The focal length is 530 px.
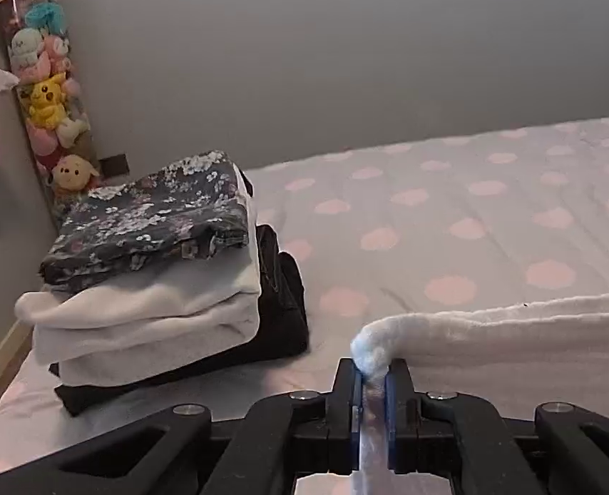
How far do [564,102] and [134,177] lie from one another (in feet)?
5.975

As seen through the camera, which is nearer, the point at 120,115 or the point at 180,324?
the point at 180,324

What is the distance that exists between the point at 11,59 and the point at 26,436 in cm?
169.4

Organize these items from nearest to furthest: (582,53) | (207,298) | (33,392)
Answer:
(207,298)
(33,392)
(582,53)

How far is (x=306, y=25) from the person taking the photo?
6.174ft

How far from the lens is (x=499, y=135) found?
48.90 inches

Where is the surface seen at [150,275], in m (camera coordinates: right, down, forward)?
(-0.158, 0.028, 0.528)

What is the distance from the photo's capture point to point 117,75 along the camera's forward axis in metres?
1.979

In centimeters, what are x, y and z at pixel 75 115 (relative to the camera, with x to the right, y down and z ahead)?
(-92.5, -51.7, 193.5)

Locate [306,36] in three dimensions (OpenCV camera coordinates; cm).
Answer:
(-0.6, -79.6, 190.0)

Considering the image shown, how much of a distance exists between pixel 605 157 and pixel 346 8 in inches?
47.39

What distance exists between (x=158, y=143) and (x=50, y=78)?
536mm

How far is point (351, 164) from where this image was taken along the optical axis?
48.13 inches

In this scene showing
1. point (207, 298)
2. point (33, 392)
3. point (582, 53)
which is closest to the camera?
point (207, 298)

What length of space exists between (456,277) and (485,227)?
0.538 feet

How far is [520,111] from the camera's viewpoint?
195.3 cm

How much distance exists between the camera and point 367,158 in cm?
123.1

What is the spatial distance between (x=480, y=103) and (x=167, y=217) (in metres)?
1.718

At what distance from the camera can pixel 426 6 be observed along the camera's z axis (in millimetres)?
1824

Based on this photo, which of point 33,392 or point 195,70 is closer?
point 33,392

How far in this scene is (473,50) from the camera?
1.876m

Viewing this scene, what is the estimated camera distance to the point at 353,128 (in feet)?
6.689
